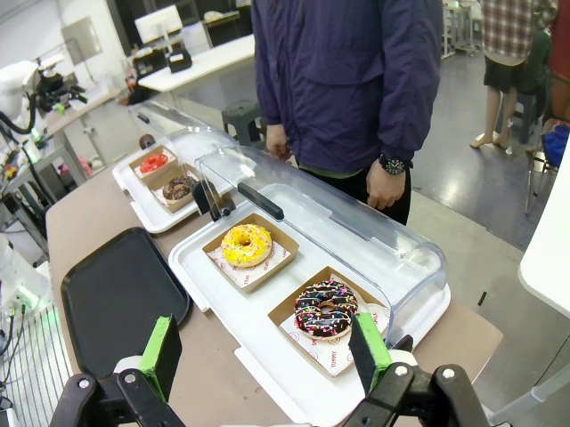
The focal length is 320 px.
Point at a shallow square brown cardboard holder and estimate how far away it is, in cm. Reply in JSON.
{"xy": [278, 235], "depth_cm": 60.9}
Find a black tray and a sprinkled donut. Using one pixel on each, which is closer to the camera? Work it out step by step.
Black tray: pixel (118, 291), depth: about 60.6 cm
Sprinkled donut: pixel (323, 325), depth: about 44.1 cm
Compare the depths: 44.1 < 60.6
Closer to the camera: sprinkled donut
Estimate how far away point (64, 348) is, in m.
0.626
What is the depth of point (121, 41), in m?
3.780
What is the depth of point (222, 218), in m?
0.673
